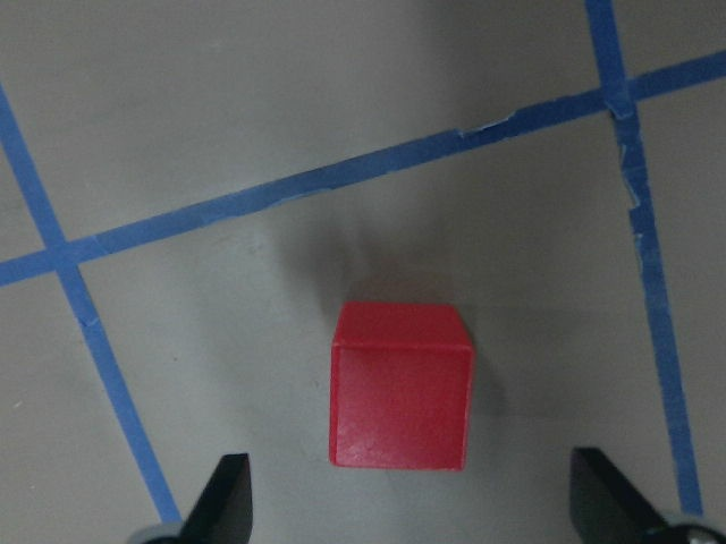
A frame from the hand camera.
How far off is the red block at (401, 385) from whoever took this picture?
[1] 0.18 m
[2] 0.33 m
[1] 0.18 m
Range to pixel (168, 119)?
[1] 0.14 m
[2] 0.21 m
[2] 0.21 m
Can you see whether pixel (692, 518) or pixel (456, 20) is farther from the camera?
[1] pixel (456, 20)
[2] pixel (692, 518)
[2] pixel (692, 518)
Find the distance between the red block at (401, 385) and pixel (609, 115).
[1] 0.13 m
[2] 0.23 m
[3] 0.42 m
[4] 0.74 m
[1] 0.13 m
If you measured from the camera, would pixel (609, 115) or pixel (194, 432) be closer?
[1] pixel (609, 115)
[2] pixel (194, 432)
[1] pixel (609, 115)
Give me the depth of pixel (17, 142).
[1] 0.21 m
[2] 0.39 m
[1] 0.21 m
